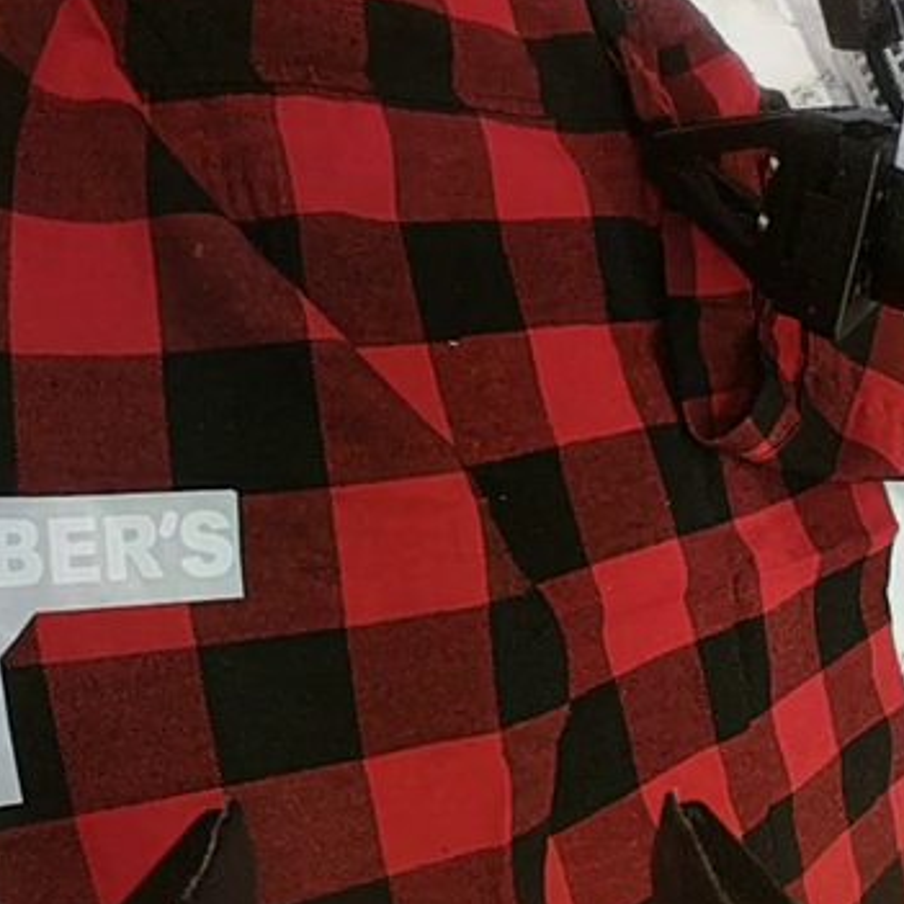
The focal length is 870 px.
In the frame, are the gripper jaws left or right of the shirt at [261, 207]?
Right.
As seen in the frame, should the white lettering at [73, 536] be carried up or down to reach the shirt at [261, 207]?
Up.
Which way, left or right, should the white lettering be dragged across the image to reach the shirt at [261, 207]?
Right.
